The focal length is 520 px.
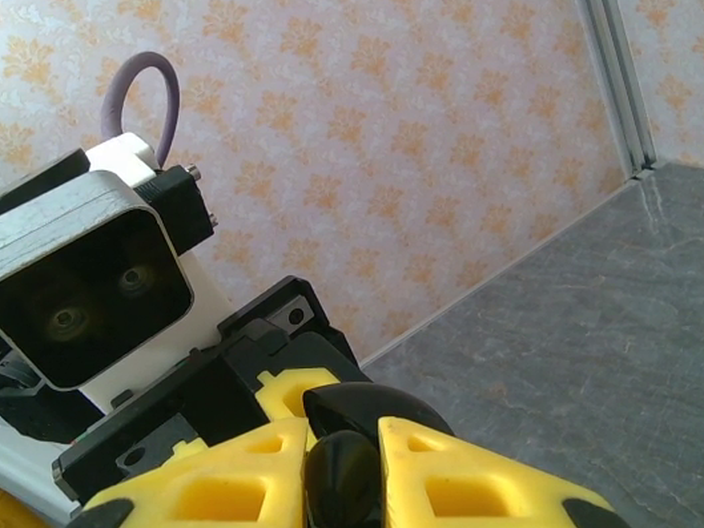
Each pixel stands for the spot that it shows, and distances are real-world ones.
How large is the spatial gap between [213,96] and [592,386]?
53.8 centimetres

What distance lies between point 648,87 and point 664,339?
43.1 cm

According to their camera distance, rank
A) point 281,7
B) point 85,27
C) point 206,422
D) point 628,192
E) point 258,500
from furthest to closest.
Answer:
point 628,192
point 281,7
point 85,27
point 206,422
point 258,500

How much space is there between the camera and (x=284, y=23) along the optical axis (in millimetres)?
629

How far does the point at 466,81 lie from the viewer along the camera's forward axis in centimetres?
72.6

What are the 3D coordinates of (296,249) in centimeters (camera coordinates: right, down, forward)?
(-7.9, -2.1, 73.0)

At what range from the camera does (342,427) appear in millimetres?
110

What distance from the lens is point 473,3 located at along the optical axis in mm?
693

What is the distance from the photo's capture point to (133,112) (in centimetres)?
61.0

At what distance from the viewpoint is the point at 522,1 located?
2.339 ft

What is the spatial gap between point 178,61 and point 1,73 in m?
0.190

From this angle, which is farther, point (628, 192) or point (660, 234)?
point (628, 192)

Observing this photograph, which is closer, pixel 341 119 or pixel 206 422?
pixel 206 422

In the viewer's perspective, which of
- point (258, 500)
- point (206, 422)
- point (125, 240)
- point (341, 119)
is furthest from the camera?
point (341, 119)

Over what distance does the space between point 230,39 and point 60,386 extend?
57.9 centimetres

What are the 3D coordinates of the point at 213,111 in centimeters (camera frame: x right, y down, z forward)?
(-17.2, -19.1, 63.8)

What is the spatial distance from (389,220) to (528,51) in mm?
316

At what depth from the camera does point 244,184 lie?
2.228 feet

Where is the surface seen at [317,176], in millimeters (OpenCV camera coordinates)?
(-47, -120, 706)

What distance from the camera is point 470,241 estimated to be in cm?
81.3

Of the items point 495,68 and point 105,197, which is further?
point 495,68

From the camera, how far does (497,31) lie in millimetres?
715

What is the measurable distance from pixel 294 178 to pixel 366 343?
0.933ft
